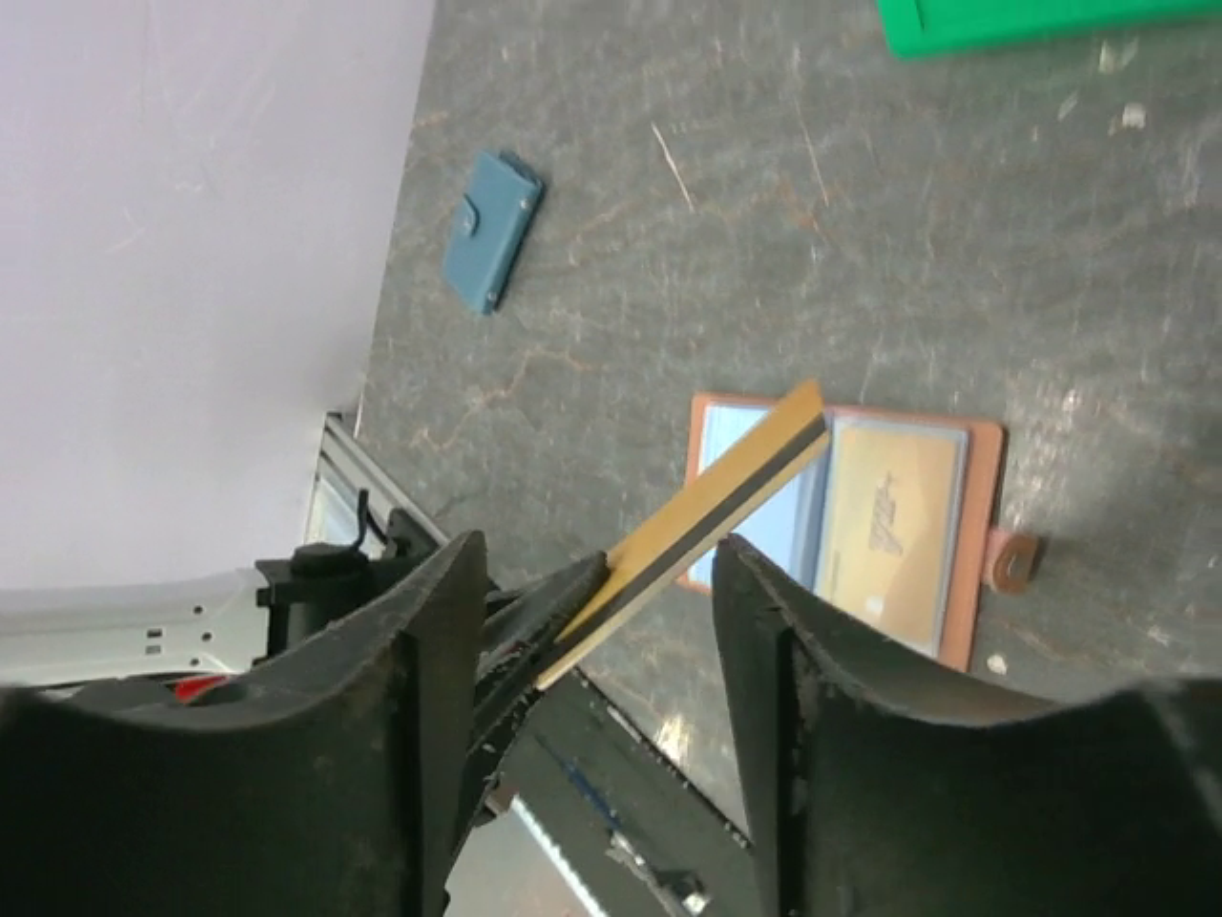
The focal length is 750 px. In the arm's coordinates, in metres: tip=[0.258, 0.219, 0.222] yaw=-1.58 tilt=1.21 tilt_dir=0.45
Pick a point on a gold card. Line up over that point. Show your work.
Gold card: pixel (898, 472)
Spot straight below the gripper: (1001, 543)
Gap right in the picture ≈ -0.041 m
Gap up in the picture ≈ 0.031 m
Picture right, in the arm's axes = (cos(yaw), sin(yaw)) = (cos(-1.58), sin(-1.58)) = (-0.009, -1.000)
Picture up, in the arm's axes = (-sin(yaw), cos(yaw)) = (1.000, -0.009)
Move = gap right × picture right + gap up × picture up = -0.041 × (-0.009, -1.000) + 0.031 × (1.000, -0.009) = (0.031, 0.041) m
New position = tip + move = (0.258, 0.219) + (0.031, 0.041) = (0.289, 0.260) m
Distance to move = √(0.031² + 0.041²) = 0.051 m
Already lined up (within 0.02 m)? 0.051 ≥ 0.02, so no
